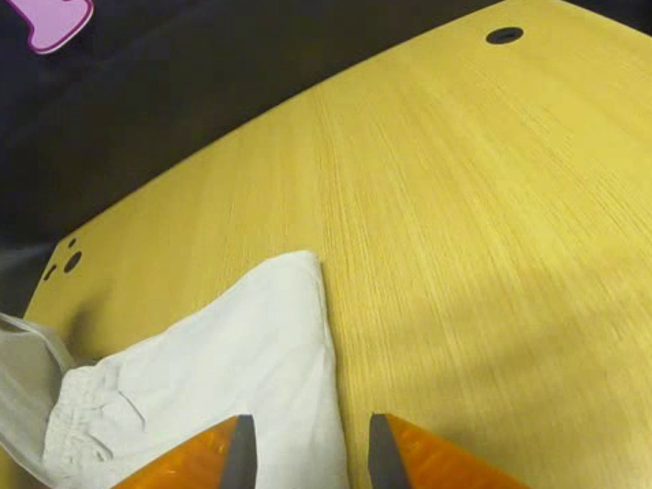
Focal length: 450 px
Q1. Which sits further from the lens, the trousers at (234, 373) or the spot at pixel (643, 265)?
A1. the trousers at (234, 373)

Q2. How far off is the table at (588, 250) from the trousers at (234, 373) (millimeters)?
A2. 283 mm

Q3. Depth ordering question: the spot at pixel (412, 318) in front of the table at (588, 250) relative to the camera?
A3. no

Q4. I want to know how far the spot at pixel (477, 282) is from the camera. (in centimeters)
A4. 30.8 cm

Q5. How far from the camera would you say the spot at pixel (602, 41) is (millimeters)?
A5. 414 mm

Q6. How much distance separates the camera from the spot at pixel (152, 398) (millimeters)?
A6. 361 mm

